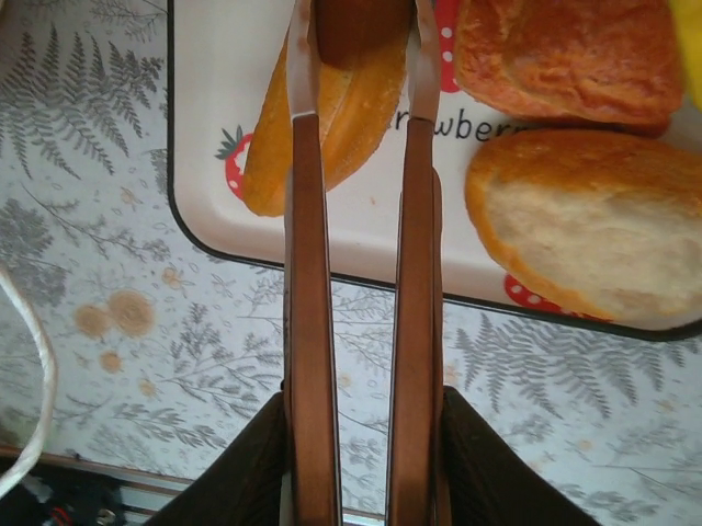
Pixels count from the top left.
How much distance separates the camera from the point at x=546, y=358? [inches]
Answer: 11.2 inches
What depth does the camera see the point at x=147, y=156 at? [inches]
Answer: 11.7 inches
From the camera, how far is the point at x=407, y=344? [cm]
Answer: 8.3 centimetres
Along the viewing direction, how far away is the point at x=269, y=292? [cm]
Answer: 31.0 centimetres
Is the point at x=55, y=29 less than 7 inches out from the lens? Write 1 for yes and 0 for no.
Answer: 0
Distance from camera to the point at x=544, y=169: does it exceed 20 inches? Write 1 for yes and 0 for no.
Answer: 0
